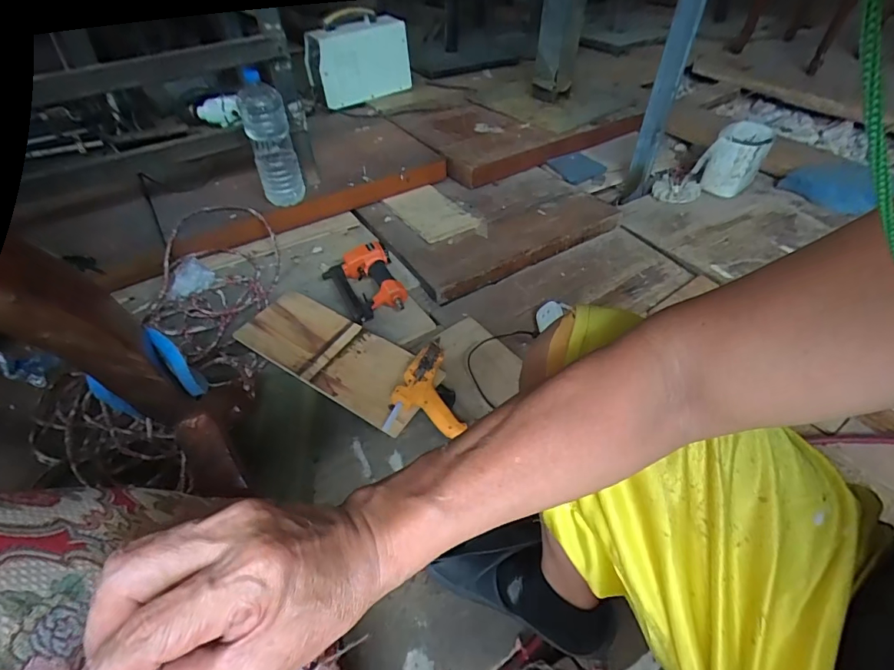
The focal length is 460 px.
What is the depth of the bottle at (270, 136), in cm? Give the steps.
Endpoints: (249, 66), (288, 207)
Actual span ≈ 37.5 cm
Apparent span = √((288 − 249)² + (207 − 66)²) = 146 px
Distance from the camera = focal length × actual span / apparent span = 460 × 37.5 / 146 = 118.2 cm
